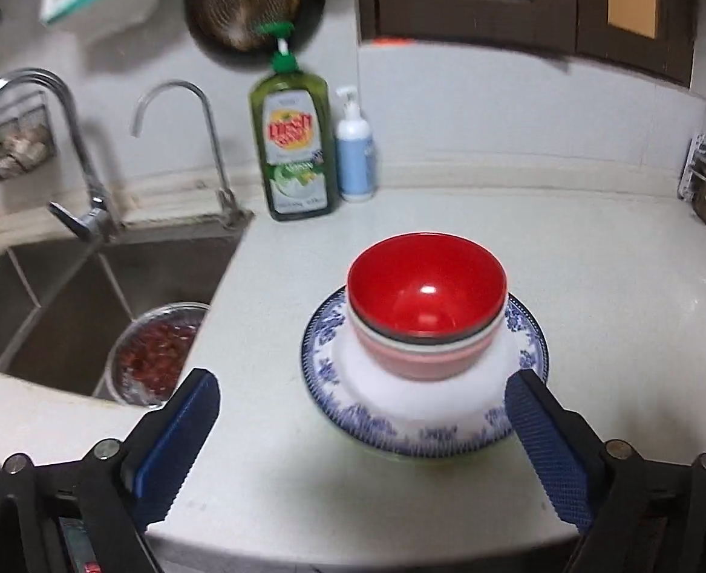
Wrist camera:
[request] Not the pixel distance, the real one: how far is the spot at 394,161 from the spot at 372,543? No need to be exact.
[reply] That's roughly 56 centimetres.
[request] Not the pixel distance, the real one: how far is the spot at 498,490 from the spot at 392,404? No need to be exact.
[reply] That's roughly 11 centimetres.
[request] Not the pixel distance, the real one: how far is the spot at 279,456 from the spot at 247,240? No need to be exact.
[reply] That's roughly 33 centimetres.
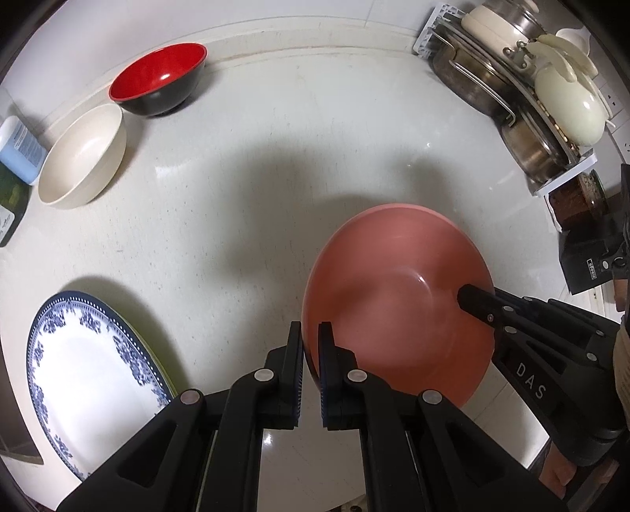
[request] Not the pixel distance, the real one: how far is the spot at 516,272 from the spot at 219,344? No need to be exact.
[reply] That's roughly 35 centimetres.
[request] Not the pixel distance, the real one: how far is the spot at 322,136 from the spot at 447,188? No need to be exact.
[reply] That's roughly 15 centimetres.
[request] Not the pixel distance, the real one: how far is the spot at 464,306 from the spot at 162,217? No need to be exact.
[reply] That's roughly 25 centimetres.
